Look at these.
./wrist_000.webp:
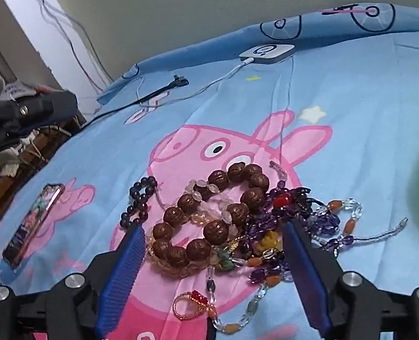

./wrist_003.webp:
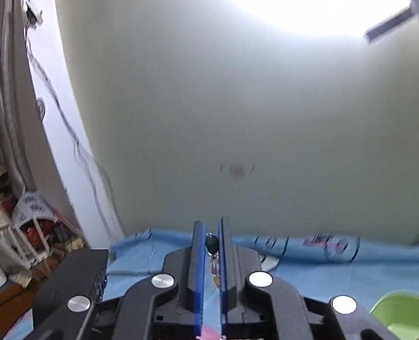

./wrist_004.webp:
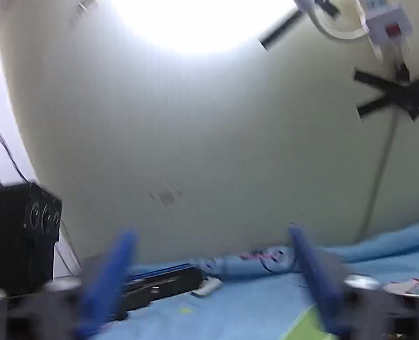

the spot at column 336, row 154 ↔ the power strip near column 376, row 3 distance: 245 millimeters
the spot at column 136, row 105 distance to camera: 542 millimeters
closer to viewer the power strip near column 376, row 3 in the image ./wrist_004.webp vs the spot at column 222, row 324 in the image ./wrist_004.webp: the power strip near column 376, row 3 in the image ./wrist_004.webp
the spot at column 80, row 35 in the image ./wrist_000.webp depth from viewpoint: 697 millimeters
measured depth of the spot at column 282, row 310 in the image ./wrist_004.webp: 377 millimeters
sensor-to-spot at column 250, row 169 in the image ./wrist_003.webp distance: 549 millimeters
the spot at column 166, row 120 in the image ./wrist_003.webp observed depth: 639 millimeters
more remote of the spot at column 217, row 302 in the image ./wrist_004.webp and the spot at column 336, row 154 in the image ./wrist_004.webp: the spot at column 217, row 302 in the image ./wrist_004.webp
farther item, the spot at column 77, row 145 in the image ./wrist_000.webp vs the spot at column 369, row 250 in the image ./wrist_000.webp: the spot at column 77, row 145 in the image ./wrist_000.webp
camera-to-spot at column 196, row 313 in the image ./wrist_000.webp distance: 160 millimeters
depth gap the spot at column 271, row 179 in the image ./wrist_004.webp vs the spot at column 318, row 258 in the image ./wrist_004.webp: 374 millimeters
